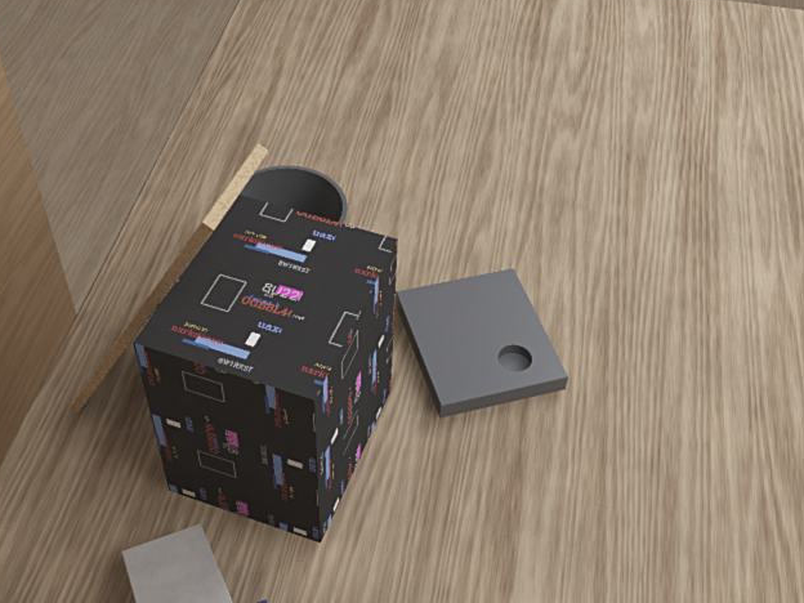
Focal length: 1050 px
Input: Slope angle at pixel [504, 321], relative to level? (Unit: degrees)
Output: 0 deg
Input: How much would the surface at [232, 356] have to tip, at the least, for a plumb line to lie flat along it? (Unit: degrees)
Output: 90 deg
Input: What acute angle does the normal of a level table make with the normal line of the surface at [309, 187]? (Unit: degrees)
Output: 83 deg
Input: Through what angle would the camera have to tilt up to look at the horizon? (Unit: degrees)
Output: 48 deg
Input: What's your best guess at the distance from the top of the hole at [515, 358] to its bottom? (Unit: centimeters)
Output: 0.9 cm
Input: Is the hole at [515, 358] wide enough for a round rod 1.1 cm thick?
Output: yes
